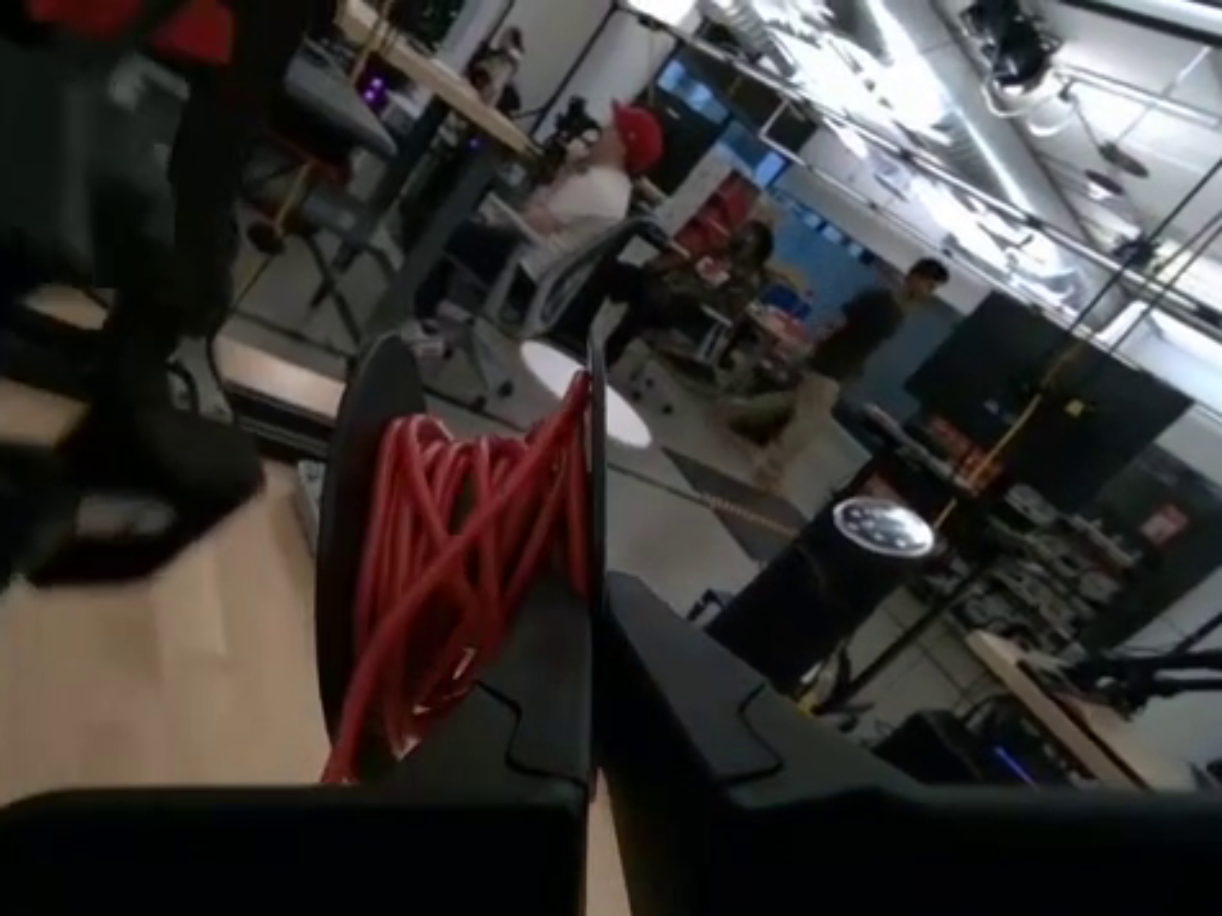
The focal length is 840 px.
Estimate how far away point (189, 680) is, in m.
0.48
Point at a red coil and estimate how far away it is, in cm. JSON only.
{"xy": [438, 613], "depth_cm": 11.3}
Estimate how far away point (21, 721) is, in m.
0.40
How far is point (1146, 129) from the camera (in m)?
4.25
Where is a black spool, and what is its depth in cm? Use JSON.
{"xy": [793, 616], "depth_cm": 107.9}
